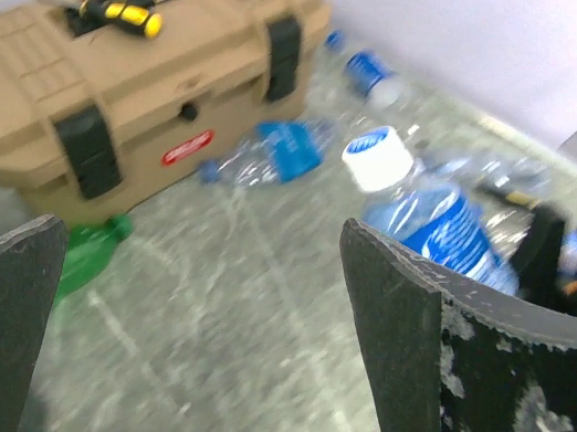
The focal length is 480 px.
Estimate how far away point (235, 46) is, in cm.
54.4
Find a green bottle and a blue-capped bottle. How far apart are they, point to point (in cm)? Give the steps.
Green bottle: pixel (93, 239), depth ≈ 55.9 cm
Blue-capped bottle: pixel (379, 84), depth ≈ 70.9 cm
Gap in the image plane ≈ 43.8 cm
Depth gap = 70.9 − 55.9 = 15.0 cm
Distance = √(gap in the image plane² + depth gap²) = √(43.8² + 15.0²) = 46.3 cm
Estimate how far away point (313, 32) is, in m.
0.577
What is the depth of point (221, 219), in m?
0.620
